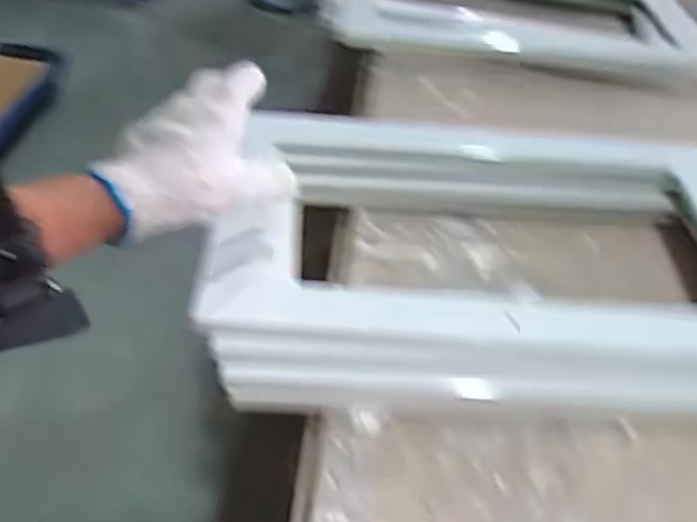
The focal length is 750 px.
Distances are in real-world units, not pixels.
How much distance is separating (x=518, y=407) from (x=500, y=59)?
19.30 inches

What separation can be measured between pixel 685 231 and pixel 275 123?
0.36m

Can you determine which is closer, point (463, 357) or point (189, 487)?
point (463, 357)

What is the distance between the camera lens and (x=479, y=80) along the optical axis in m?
0.87

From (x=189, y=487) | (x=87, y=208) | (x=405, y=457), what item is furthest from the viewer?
(x=189, y=487)

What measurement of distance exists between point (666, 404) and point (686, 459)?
0.119 feet

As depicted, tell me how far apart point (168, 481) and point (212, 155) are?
112.9 cm

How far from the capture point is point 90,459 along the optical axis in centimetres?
145.8

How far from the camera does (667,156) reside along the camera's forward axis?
64.7cm

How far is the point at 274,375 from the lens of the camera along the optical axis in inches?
19.14

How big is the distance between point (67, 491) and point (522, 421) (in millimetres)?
1186

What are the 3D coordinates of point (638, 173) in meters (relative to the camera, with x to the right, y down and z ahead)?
(0.250, -0.076, 0.662)

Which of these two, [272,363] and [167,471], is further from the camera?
[167,471]

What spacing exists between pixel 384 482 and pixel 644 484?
0.16 meters

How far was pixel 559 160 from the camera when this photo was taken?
0.67 metres

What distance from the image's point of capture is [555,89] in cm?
88.1

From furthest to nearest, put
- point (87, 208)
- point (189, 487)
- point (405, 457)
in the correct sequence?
point (189, 487)
point (405, 457)
point (87, 208)

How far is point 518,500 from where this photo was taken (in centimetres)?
46.6

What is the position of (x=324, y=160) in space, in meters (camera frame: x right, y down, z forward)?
(-0.021, -0.087, 0.652)

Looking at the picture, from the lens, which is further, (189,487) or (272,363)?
(189,487)

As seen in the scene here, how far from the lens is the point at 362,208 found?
656 millimetres

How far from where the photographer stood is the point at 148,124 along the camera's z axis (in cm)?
46.2

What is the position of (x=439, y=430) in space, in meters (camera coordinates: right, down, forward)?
(0.058, 0.110, 0.489)
